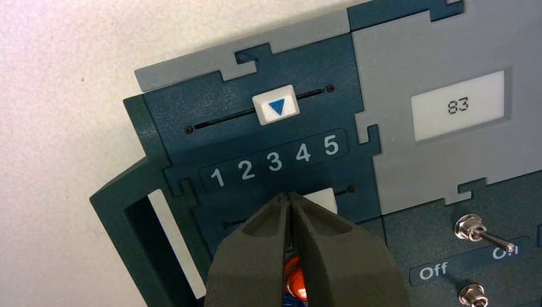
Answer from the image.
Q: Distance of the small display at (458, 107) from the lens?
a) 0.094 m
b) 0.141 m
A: b)
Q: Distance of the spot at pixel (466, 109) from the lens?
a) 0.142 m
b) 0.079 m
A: a)
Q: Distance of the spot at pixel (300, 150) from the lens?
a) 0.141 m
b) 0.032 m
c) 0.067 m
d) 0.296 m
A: a)
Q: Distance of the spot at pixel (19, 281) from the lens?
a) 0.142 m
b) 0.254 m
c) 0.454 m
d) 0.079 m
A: b)
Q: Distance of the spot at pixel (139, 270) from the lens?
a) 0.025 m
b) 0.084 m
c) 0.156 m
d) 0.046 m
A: c)
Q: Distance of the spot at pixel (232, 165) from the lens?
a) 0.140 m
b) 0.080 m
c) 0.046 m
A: a)
